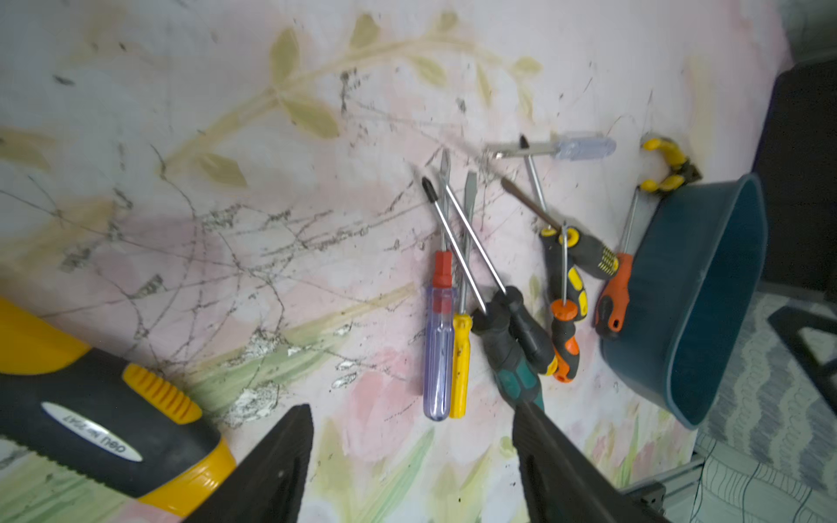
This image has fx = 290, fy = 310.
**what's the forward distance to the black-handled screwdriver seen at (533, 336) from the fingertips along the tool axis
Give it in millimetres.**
115 millimetres ahead.

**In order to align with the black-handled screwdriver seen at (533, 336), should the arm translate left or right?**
Going by the photo, right.

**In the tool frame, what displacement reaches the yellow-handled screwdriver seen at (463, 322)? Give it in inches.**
It's 1.4 inches to the right, 1.7 inches down and 4.0 inches forward.

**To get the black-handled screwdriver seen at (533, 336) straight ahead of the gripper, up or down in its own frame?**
To aim directly at the black-handled screwdriver seen at (533, 336), the end effector must shift, in its own frame, down.

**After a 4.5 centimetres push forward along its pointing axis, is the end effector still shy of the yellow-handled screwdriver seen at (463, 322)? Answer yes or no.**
yes

